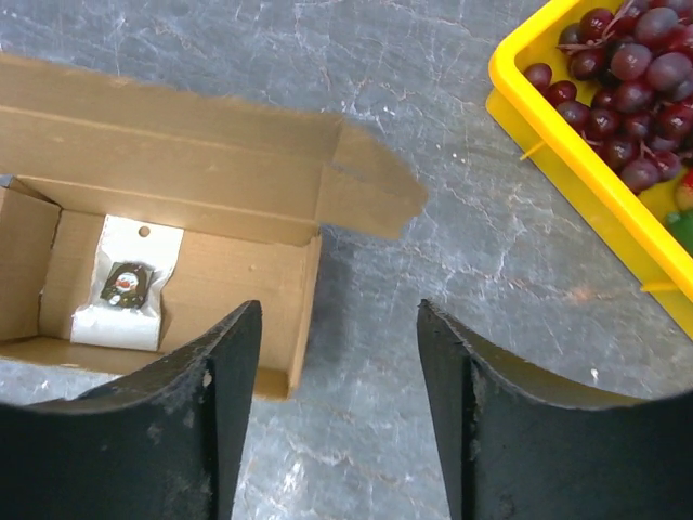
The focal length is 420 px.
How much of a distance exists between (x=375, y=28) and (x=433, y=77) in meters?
0.057

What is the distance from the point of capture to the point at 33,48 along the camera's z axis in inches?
12.04

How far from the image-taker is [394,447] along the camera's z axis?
0.948 ft

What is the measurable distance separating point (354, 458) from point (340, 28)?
1.016 ft

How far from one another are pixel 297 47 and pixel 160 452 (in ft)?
1.017

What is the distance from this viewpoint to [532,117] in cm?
25.1

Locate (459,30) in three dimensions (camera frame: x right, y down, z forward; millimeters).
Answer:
(87, -174, 317)

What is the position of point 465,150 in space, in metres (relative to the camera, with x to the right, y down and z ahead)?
(0.088, -0.081, 0.309)

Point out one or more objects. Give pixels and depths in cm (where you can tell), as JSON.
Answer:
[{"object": "yellow plastic tray", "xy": [560, 124], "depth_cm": 24.8}, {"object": "small white sachet", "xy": [125, 284], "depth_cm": 28.0}, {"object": "plain brown corrugated cardboard box", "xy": [196, 142]}]

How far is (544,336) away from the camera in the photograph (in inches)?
11.77

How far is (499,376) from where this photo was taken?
0.271 feet

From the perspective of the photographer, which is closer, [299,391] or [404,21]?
[299,391]

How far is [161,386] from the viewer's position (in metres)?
0.079

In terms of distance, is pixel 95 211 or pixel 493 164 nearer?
pixel 95 211

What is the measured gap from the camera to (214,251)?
29.7cm

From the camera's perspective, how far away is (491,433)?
0.077m

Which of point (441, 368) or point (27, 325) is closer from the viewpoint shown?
point (441, 368)

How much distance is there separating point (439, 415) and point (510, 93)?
0.693 ft
